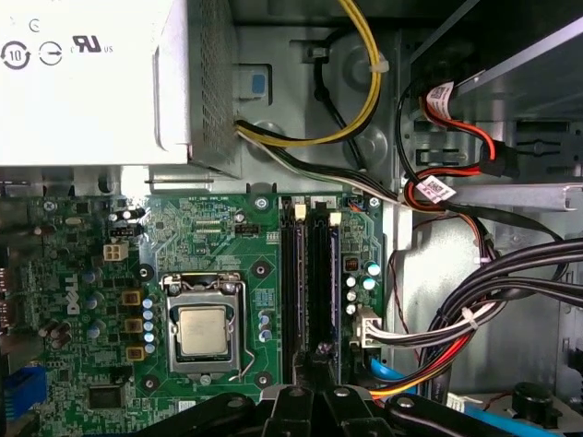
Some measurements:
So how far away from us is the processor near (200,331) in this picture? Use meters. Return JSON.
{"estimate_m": 0.233}

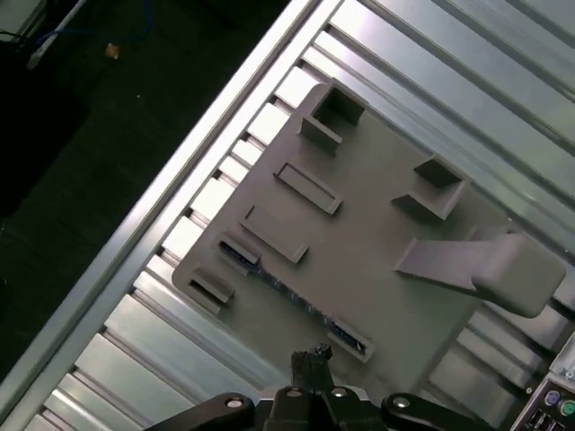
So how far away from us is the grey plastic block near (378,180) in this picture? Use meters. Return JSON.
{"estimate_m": 0.293}

